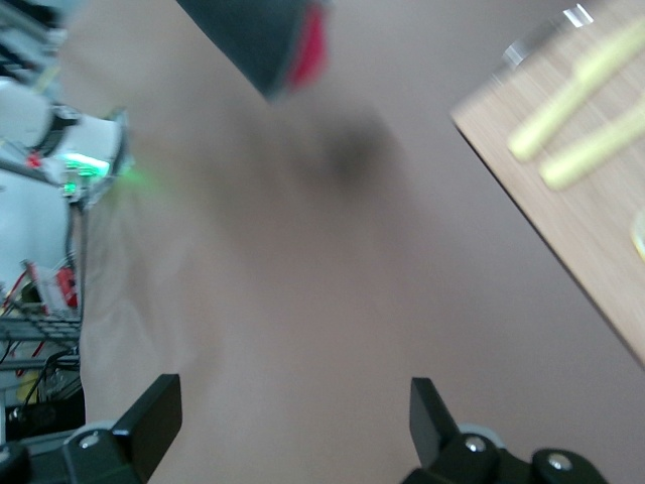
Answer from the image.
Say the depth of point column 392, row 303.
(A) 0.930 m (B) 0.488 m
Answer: (B) 0.488 m
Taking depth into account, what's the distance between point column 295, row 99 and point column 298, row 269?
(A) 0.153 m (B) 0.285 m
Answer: (B) 0.285 m
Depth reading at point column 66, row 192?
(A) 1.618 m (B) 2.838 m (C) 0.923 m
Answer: (C) 0.923 m
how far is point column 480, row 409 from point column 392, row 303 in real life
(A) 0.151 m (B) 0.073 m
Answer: (A) 0.151 m
